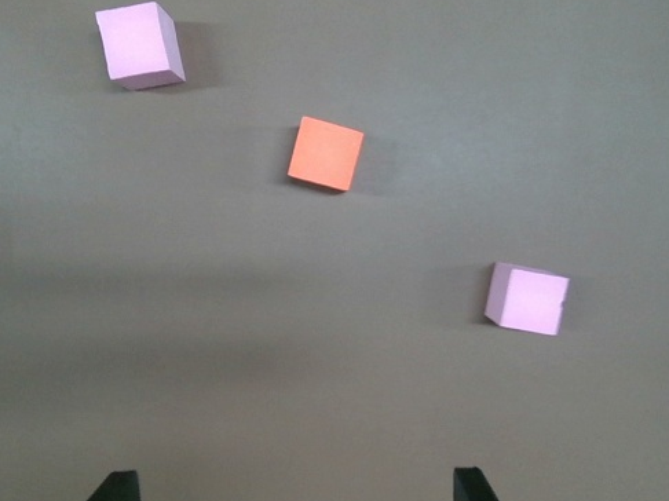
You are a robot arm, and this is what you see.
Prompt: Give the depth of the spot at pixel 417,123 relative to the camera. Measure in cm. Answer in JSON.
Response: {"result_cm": 58.7}

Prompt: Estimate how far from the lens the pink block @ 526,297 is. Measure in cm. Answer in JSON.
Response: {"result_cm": 54.3}

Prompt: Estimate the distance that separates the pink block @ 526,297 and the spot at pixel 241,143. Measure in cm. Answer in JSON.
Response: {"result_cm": 34.3}

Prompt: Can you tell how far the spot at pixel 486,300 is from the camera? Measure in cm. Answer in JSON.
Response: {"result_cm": 60.4}

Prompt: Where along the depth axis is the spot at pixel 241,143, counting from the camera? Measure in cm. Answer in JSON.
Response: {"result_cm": 58.7}

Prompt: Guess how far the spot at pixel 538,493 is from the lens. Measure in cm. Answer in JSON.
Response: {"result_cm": 62.7}

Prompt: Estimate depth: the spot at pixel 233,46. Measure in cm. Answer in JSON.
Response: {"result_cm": 57.8}

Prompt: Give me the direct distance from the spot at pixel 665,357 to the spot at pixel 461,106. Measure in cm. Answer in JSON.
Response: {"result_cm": 37.6}

